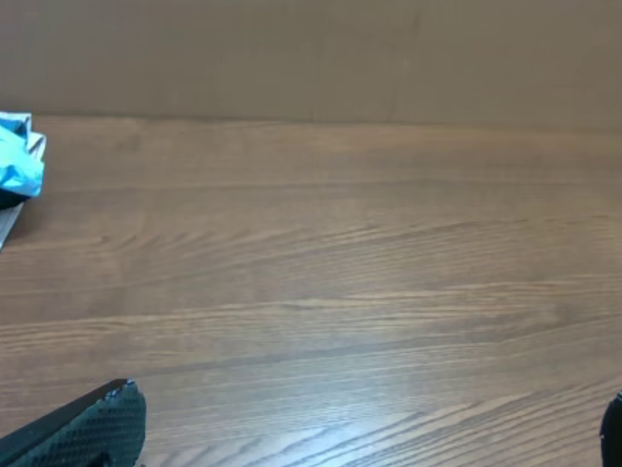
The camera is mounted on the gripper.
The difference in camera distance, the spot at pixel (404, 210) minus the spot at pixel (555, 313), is 106 mm.
